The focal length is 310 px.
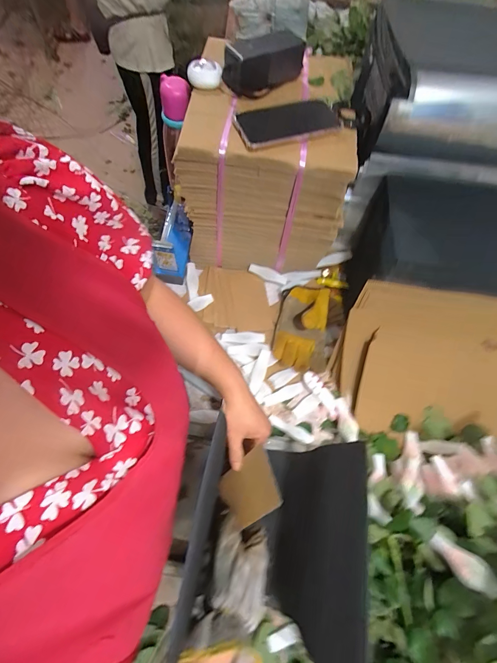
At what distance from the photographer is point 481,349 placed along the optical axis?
574mm

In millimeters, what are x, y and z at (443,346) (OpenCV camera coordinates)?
(361, 28, 577)

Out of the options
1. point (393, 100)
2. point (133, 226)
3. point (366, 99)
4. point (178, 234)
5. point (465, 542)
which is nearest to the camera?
point (133, 226)

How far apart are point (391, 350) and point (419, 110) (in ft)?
1.311

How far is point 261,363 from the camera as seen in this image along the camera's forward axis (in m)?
0.631

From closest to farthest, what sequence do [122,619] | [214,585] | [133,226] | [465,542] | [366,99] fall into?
1. [122,619]
2. [133,226]
3. [214,585]
4. [465,542]
5. [366,99]

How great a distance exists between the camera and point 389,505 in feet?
1.539

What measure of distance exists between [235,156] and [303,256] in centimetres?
27.3

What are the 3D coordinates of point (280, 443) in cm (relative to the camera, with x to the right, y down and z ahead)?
(5.8, 19.9, 55.3)

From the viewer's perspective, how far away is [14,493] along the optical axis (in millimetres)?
187

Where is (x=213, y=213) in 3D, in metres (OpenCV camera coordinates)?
(-0.066, -0.222, 0.582)

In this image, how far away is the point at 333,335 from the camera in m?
0.700

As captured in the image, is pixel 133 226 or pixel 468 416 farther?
pixel 468 416

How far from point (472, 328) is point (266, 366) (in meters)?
0.380

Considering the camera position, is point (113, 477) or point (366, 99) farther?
point (366, 99)

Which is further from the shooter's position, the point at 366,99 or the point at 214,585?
the point at 366,99

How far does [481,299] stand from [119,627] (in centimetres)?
63.9

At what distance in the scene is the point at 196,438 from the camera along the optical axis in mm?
562

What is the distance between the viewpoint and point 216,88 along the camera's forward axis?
53.9 cm

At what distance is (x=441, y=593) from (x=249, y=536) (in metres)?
0.250

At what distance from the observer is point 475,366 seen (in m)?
0.583

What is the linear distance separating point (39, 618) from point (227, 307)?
1.802 feet

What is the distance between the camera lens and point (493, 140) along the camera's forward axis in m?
0.577
